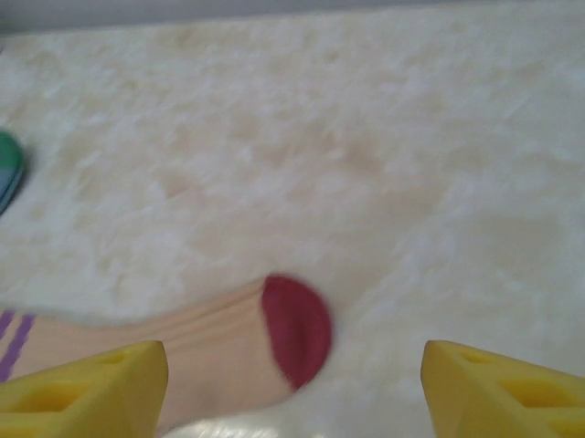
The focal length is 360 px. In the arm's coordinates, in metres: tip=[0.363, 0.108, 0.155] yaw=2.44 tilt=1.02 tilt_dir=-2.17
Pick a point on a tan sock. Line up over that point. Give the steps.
Tan sock: at (242, 349)
Going straight down, the gripper lands at: (329, 407)
Gap right in the picture ≈ -0.057 m
Gap up in the picture ≈ 0.036 m
Picture right, in the arm's axes = (cos(yaw), sin(yaw)) = (cos(2.44), sin(2.44)) = (-0.764, 0.645)
Picture up, in the arm's axes = (-sin(yaw), cos(yaw)) = (-0.645, -0.764)
Move = gap right × picture right + gap up × picture up = -0.057 × (-0.764, 0.645) + 0.036 × (-0.645, -0.764) = (0.020, -0.064) m
Goal = tip + move = (0.363, 0.108) + (0.020, -0.064) = (0.383, 0.044) m
Length of the move = √(0.020² + (-0.064)²) = 0.067 m
Already lined up (within 0.02 m)? 0.067 ≥ 0.02, so no
